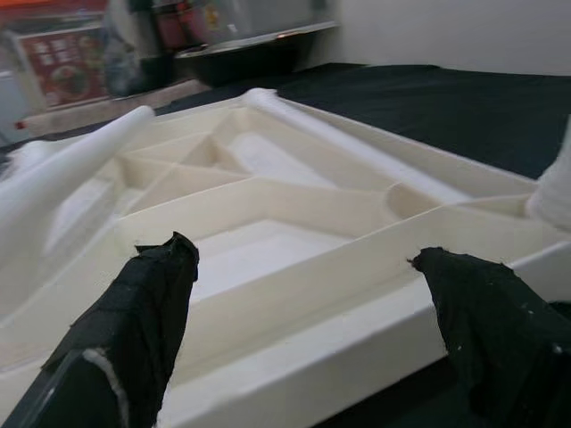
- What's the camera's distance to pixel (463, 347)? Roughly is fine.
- 79 millimetres.
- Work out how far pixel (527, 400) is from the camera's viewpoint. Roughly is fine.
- 64 millimetres.
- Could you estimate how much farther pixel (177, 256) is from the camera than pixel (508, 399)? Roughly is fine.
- 23 millimetres.
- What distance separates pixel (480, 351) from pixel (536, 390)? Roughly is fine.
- 13 millimetres.
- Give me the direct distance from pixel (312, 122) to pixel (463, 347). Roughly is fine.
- 270 millimetres.
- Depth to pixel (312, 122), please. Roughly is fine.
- 325 millimetres.
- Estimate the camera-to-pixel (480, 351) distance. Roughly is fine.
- 74 millimetres.
